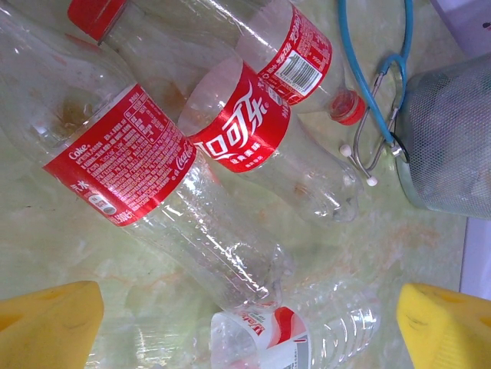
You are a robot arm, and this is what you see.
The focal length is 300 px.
Camera-to-red Coke label at (133, 157) range? Give it in m. Tell me briefly.
Close to 0.134 meters.
Ignore everything else; how wide is the red Coke label at (133, 157)? Give it in m. Tell me briefly.
0.055 meters
